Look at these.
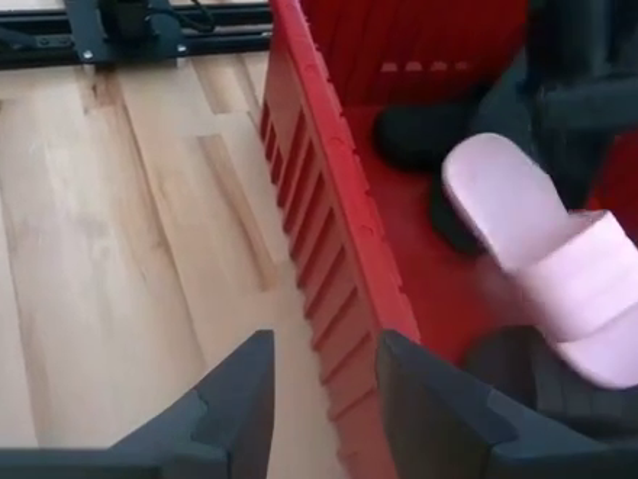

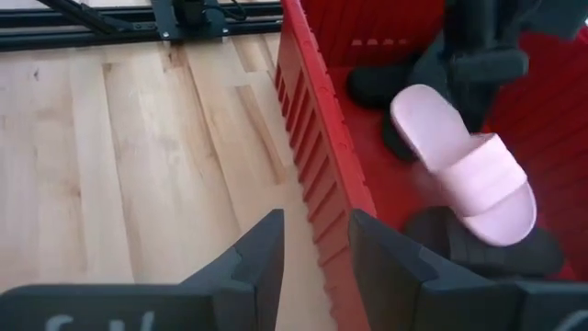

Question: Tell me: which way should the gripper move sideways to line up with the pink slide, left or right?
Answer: right

